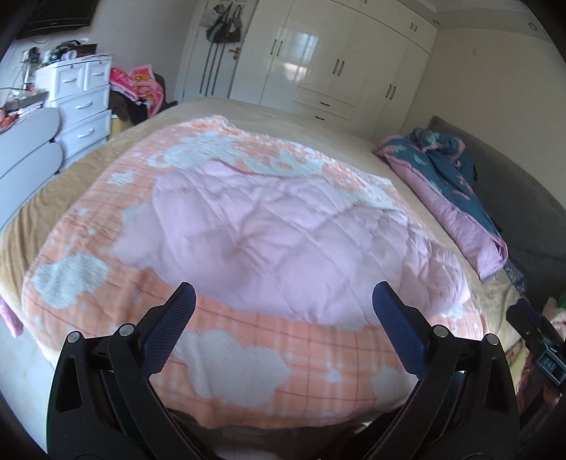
Depth of point (141,308) from the viewer? Answer in a sentence.
The range from the camera to point (141,308) is 21.5cm.
Depth of point (387,213) from the viewer? Answer in a sentence.
The range from the camera to point (387,213) is 48.5cm.
Depth of point (189,186) from the viewer? Answer in a sentence.
The range from the camera to point (189,186) is 26.5cm.
Depth of point (208,147) from the viewer? Answer in a sentence.
The range from the camera to point (208,147) is 64.7cm.
Depth of point (189,62) from the viewer? Answer in a sentence.
The range from the camera to point (189,62) is 240.8cm.
Depth of point (229,337) from the viewer? Answer in a sentence.
The range from the camera to point (229,337) is 24.0cm.
